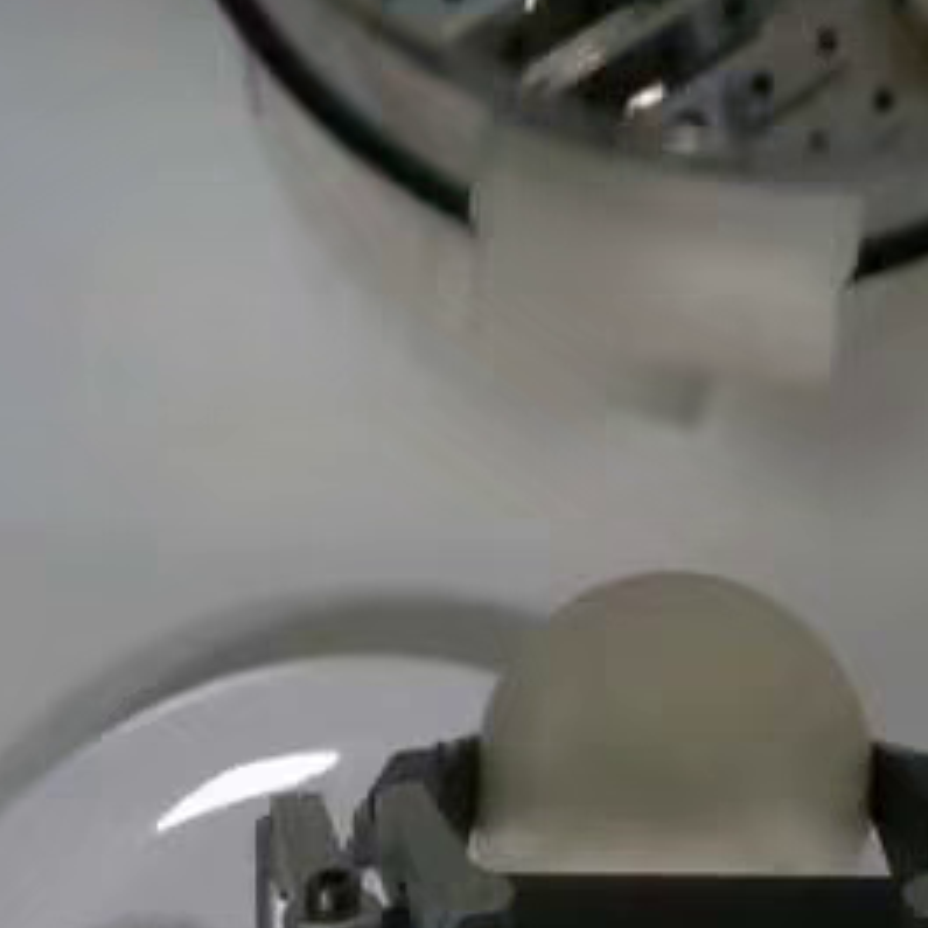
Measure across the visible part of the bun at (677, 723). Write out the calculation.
Physical span: about 7.8 cm
Edges: (485, 723), (866, 723)
Span in pixels = 866 - 485 = 381 px
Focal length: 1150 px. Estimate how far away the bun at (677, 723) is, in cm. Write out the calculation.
Distance = focal length * physical span / span in pixels = 1150 * 7.8 / 381 = 23.5 cm
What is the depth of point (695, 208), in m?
0.24
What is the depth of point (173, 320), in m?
0.43
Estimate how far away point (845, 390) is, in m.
0.46
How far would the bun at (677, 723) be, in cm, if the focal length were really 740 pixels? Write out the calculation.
Distance = focal length * physical span / span in pixels = 740 * 7.8 / 381 = 15.1 cm
